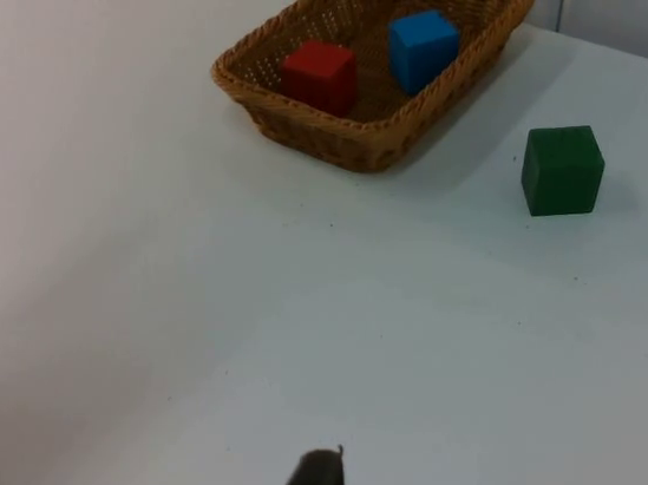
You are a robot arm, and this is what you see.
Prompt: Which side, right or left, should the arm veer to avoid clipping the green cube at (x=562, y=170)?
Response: left

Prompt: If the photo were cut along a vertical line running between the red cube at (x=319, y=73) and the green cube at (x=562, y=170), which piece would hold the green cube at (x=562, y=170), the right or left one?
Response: right

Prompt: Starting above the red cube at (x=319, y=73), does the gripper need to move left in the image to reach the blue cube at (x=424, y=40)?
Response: no

